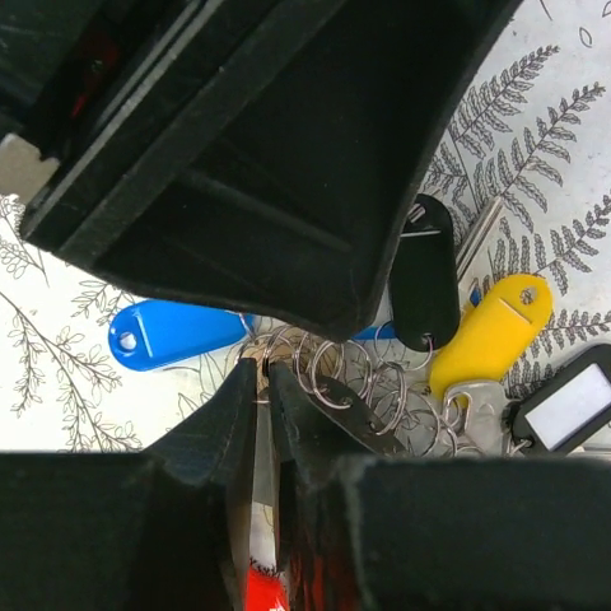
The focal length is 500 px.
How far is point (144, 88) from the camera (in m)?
0.057
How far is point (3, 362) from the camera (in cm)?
16.6
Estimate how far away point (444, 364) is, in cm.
15.7
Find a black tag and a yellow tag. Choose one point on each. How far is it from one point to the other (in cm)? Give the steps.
Black tag: at (597, 385), depth: about 15.8 cm
Yellow tag: at (502, 327), depth: about 15.4 cm
Difference in the image plane: about 3.8 cm
Depth difference = 15.8 - 15.4 = 0.4 cm
Distance = sqrt(difference in the image plane^2 + depth difference^2) = sqrt(3.8^2 + 0.4^2) = 3.8 cm
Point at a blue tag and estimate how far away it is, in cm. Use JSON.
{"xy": [155, 334], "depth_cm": 16.2}
